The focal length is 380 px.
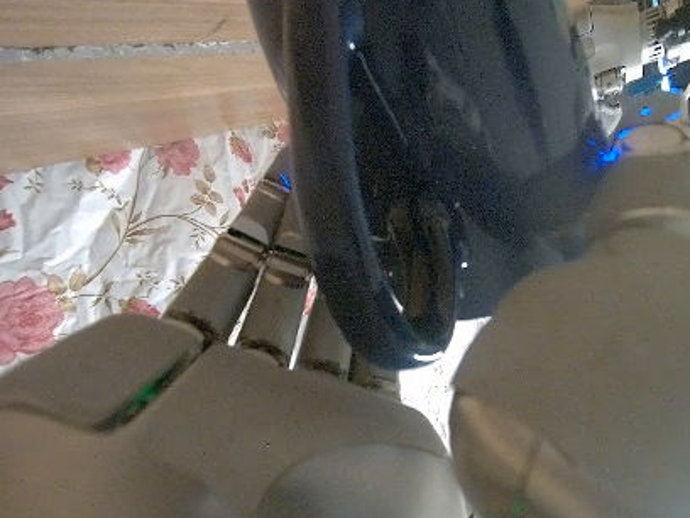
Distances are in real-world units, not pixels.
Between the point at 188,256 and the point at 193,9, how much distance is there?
346mm

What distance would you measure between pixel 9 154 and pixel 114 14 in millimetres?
241

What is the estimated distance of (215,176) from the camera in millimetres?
596

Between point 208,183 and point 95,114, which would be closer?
point 95,114

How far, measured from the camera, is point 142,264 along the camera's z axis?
20.46 inches

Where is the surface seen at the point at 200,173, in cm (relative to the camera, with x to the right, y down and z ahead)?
(-21.6, -11.7, 58.3)

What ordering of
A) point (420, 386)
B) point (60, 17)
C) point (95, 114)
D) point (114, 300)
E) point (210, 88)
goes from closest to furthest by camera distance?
point (60, 17)
point (95, 114)
point (210, 88)
point (114, 300)
point (420, 386)

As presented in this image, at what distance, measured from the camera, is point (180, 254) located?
1.793ft

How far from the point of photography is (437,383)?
2.773 feet

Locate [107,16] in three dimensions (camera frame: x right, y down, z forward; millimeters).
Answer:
(-143, -134, 241)

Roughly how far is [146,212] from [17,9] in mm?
343

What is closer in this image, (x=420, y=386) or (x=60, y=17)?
(x=60, y=17)

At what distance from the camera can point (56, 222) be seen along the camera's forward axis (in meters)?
0.463

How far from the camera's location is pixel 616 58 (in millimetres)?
351

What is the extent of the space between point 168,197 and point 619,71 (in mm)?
549

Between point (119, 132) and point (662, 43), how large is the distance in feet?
1.773

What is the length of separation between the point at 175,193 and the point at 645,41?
1.839 ft

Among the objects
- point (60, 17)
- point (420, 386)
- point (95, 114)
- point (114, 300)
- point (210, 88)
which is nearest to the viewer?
point (60, 17)

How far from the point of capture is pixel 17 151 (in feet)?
1.279

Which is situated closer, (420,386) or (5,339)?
(5,339)

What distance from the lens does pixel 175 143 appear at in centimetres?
56.8

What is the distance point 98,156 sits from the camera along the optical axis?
1.633 feet

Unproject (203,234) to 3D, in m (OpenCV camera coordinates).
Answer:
(-0.208, -0.032, 0.570)
